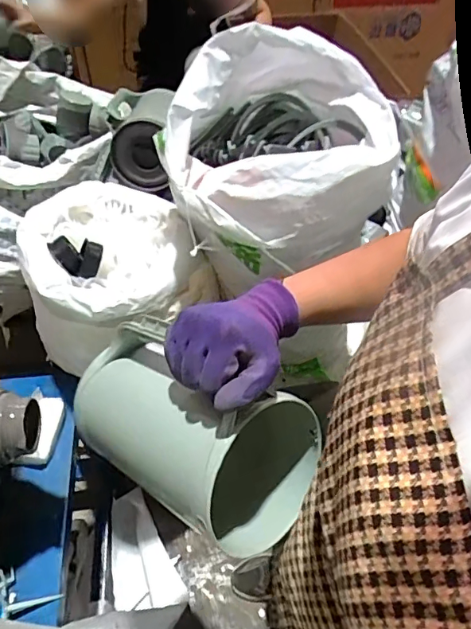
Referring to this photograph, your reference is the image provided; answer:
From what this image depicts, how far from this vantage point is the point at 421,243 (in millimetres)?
451

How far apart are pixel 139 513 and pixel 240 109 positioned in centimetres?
106.0

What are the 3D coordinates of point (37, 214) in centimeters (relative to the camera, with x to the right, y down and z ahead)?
(-36.7, -18.5, 87.8)

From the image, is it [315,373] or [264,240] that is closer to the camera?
[264,240]

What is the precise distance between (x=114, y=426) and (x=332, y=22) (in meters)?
2.043

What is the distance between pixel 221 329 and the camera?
395 millimetres

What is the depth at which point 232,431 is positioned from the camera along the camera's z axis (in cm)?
41.2

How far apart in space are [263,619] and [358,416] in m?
1.161

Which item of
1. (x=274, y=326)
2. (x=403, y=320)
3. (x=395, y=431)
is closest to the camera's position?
(x=395, y=431)

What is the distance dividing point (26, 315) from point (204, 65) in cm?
94.0

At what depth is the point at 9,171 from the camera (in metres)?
1.162

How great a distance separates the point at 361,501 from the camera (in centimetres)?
27.5

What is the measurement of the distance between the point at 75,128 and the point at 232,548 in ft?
4.453

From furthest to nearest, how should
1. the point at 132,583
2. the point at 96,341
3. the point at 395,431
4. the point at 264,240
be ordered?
the point at 132,583
the point at 96,341
the point at 264,240
the point at 395,431

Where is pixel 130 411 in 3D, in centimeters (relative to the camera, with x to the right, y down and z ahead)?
(-11.9, 10.9, 53.6)

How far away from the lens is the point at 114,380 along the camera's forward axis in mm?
555

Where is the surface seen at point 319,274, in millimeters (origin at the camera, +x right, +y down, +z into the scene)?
(87, -42, 493)

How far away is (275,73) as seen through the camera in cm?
82.5

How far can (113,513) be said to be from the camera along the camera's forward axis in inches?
50.43

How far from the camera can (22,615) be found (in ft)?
2.484

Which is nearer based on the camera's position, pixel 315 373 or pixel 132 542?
pixel 315 373

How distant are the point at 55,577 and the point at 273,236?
677 millimetres

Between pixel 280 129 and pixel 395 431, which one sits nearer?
pixel 395 431
